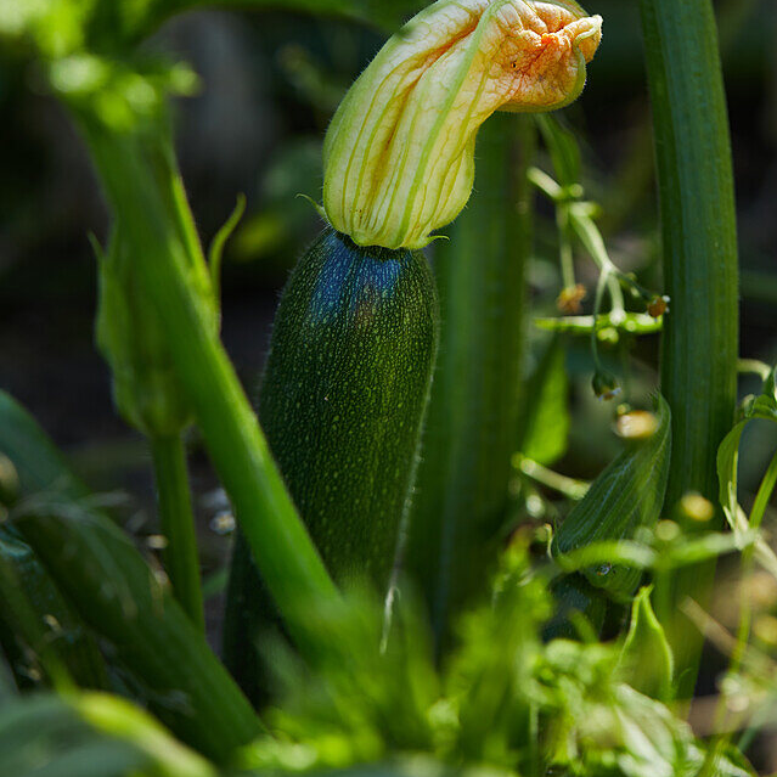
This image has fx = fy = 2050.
Is the breadth of the dark green squash smaller than 8 cm? Answer yes or no. Answer: yes
depth from camera for the young zucchini fruit at (384, 279) Answer: about 53.4 cm
